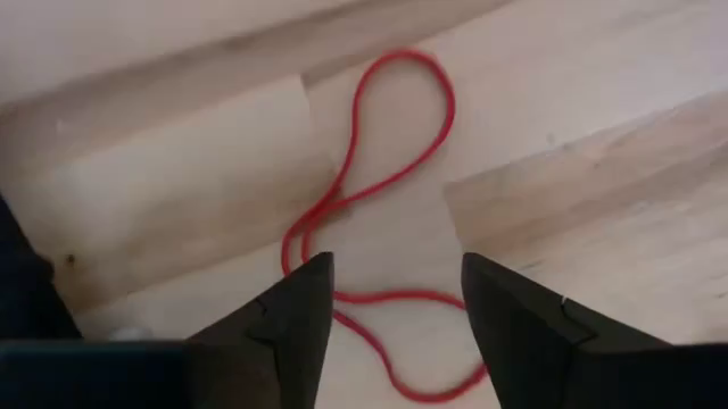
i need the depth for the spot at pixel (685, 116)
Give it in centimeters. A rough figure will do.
11

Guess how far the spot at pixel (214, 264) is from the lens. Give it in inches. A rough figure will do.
5

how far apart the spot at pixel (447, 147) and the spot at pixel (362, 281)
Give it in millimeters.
50

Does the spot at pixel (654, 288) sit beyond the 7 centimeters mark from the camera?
yes

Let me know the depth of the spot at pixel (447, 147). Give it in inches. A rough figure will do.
4

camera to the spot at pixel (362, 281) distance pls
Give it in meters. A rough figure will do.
0.12

